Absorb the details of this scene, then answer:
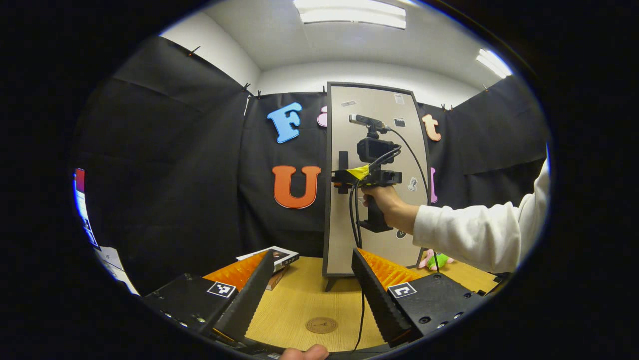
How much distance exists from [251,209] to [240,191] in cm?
15.4

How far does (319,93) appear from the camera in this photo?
1.057 metres

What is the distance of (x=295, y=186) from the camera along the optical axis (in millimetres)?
964

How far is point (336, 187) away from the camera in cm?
49.4

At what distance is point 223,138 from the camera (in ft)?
2.684

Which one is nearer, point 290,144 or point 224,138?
point 224,138

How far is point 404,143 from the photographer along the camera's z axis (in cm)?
48.9

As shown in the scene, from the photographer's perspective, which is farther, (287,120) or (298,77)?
(298,77)

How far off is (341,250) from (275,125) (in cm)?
97.1

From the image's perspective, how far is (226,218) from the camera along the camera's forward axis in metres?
0.833

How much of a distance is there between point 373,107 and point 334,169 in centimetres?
30.9

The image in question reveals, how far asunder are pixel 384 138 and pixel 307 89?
4.528 feet

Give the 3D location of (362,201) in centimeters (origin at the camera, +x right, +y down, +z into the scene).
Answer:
(13.7, 7.3, 48.5)

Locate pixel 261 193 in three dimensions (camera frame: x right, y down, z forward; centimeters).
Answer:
(-36.4, 9.4, 96.8)

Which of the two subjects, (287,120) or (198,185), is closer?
(198,185)

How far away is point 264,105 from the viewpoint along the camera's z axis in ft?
3.462

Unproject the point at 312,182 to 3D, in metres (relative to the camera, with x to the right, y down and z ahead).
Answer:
(-0.038, 0.014, 0.959)

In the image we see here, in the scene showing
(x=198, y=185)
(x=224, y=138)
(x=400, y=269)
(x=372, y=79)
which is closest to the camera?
(x=400, y=269)

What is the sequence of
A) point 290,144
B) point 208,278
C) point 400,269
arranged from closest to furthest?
point 208,278 < point 400,269 < point 290,144

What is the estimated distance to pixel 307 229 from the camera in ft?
3.034

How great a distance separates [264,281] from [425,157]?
1.965ft

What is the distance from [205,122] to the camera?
67.7cm

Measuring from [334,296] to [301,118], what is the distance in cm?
116.9
